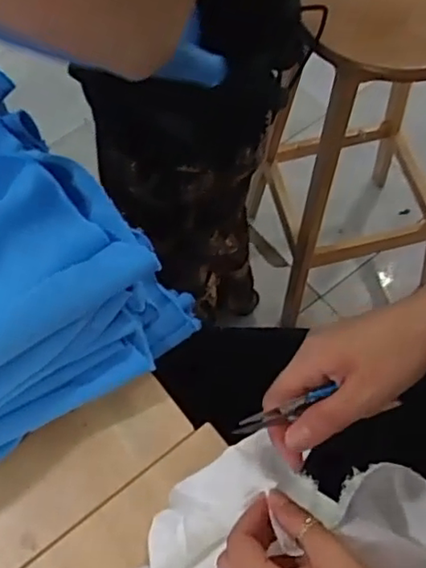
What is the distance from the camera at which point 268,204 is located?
145.0 cm

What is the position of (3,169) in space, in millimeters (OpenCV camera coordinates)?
(-161, -88, 479)

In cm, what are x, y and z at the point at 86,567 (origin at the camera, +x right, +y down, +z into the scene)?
(-9.5, 21.3, 46.8)

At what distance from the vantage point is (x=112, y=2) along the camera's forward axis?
0.313 m

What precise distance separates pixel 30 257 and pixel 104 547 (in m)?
0.227

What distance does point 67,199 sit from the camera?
48.2cm

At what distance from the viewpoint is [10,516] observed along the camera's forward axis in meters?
0.482

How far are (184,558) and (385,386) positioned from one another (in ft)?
0.549

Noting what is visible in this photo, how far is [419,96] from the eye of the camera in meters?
1.173

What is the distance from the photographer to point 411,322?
1.186 feet

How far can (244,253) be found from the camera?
3.940 feet

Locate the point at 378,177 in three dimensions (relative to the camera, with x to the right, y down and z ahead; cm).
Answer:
(40.0, -25.8, 149.6)

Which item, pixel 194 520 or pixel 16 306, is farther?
pixel 16 306

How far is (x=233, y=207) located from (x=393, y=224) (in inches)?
35.41

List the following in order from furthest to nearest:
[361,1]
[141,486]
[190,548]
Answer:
1. [361,1]
2. [141,486]
3. [190,548]

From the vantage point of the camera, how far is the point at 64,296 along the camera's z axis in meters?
0.460

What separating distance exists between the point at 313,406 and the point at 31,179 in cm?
27.6

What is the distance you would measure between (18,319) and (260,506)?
216mm

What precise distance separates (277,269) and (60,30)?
1.153 m

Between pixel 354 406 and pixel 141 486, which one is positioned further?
pixel 141 486

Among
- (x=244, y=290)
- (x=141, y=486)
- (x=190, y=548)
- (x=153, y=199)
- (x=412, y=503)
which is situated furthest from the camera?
(x=244, y=290)

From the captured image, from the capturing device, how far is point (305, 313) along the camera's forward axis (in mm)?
1415

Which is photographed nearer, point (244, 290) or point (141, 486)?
point (141, 486)
